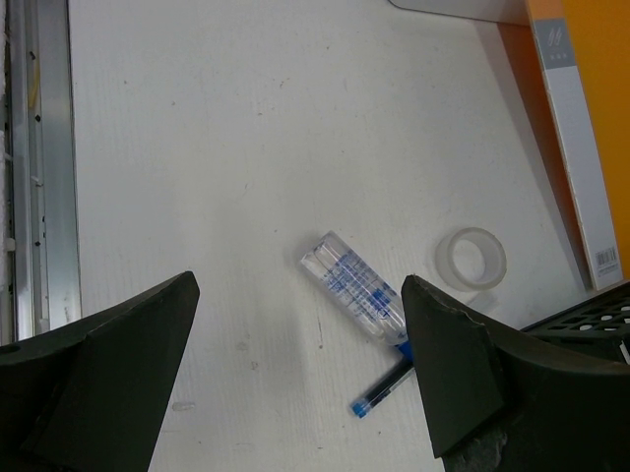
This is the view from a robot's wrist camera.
Where along the depth axis is the point at (509, 196), counting from the camera? Tell me briefly.
Answer:
I'd estimate 33.4 cm.
Is the point at (127, 21) more remote from the camera than the point at (17, 229)?
Answer:
yes
Distance from camera to the point at (164, 138) minus distance to the point at (102, 416): what is it? Tell me briefly.
Answer:
Something like 20.0 cm.
Along the viewing direction, how far away is the point at (67, 82)? Tell me briefly.
Answer:
Looks like 28.3 cm.
